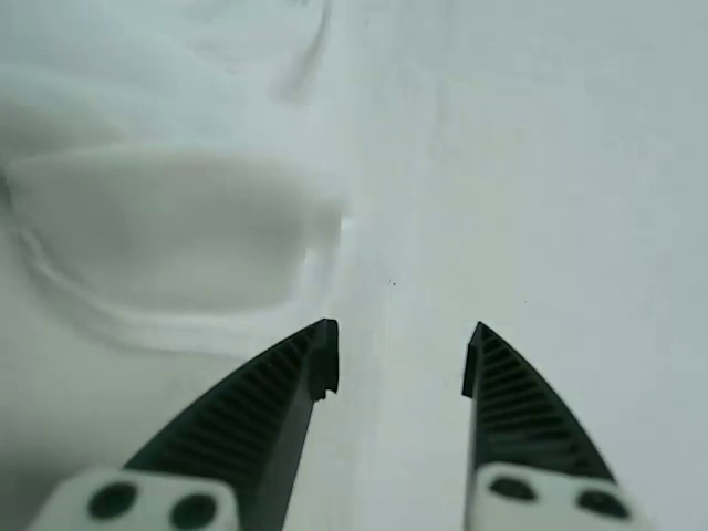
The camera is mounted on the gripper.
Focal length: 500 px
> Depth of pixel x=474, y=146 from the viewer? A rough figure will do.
0.19 m.
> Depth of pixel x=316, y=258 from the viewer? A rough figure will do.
0.20 m.
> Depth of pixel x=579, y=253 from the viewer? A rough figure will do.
0.20 m.
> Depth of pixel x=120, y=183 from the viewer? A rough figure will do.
0.18 m.
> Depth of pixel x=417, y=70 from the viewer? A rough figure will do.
0.19 m.
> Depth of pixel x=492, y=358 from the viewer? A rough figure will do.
0.11 m.
